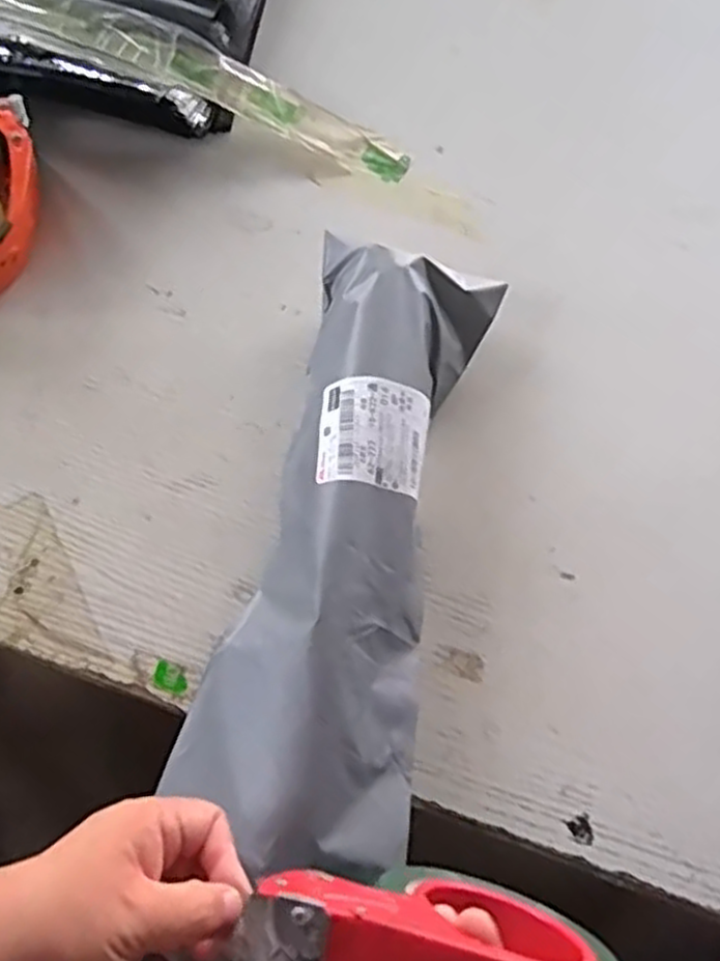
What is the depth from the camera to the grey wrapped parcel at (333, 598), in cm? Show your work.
Opposite edges: (379, 244), (263, 875)
Actual size parallel to the image plane ≈ 41.1 cm
Apparent size = √((379 - 263)² + (875 - 244)²) = 642 px
Focal length ≈ 790 px
Distance = focal length × actual size / apparent size = 790 × 41.1 / 642 = 50.6 cm
